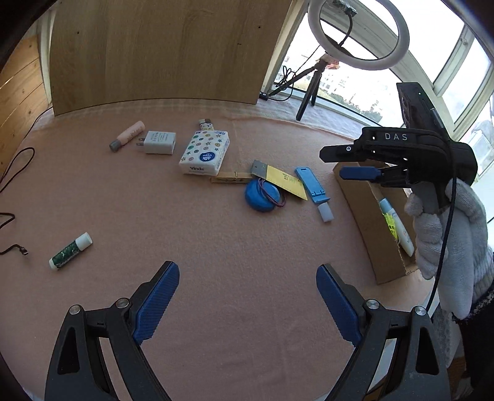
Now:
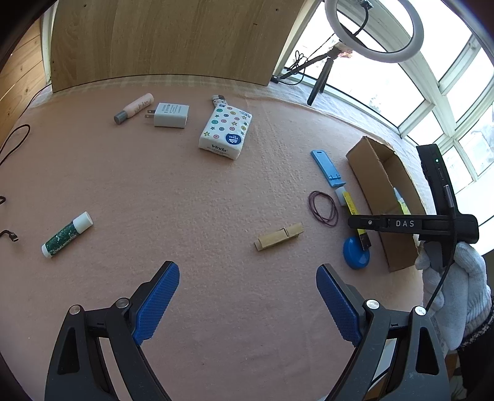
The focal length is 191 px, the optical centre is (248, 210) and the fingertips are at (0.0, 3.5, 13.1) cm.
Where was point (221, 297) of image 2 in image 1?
[200, 308]
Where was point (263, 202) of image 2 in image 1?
[242, 222]
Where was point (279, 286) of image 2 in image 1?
[254, 300]
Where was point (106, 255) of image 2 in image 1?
[103, 269]
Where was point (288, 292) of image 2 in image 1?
[263, 306]
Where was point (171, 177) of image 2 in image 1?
[158, 202]
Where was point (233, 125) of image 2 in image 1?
[207, 145]
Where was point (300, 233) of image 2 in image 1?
[277, 250]
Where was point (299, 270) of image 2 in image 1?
[275, 286]
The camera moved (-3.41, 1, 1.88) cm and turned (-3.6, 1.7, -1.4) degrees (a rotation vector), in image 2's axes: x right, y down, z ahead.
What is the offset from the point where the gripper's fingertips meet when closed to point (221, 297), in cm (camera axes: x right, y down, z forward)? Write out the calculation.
In image 1: (200, 308)
Lens distortion: too large to triangulate
Depth ≈ 16.3 cm
Right of the camera ≈ -2.5 cm
Down from the camera ≈ 8.1 cm
Offset = (right, down, depth) - fingertips = (-2.5, 8.1, 16.3) - (0.0, 3.5, 13.1) = (-2.5, 4.6, 3.2) cm
Would the fingertips close on that exact spot? no
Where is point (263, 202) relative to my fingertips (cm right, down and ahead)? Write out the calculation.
In image 1: (242, 222)
Lens distortion: small
Without the rotation = (242, 222) rotated by (3.6, -1.7, 1.4) degrees = (236, 210)
Shift in x = 236 - 263 = -27 px
Pixels from centre = 236 - 248 = -12 px
Depth = (focal length * move right - pixels from centre * move ahead) / shift = (191 * (-3.41) - (-12) * 1.88) / (-27) = (-651.31 - (-22.56)) / (-27) = -628.75 / (-27) = 23.3 cm
Right of the camera = (x - centre x) * depth / focal length = (263 - 248) * 23.3 / 191 = 1.8 cm
Down from the camera = (y - centre y) * depth / focal length = (202 - 210) * 23.3 / 191 = -1.0 cm
Offset = (right, down, depth) - fingertips = (1.8, -1.0, 23.3) - (0.0, 3.5, 13.1) = (1.8, -4.5, 10.2) cm
Would the fingertips close on that exact spot? no
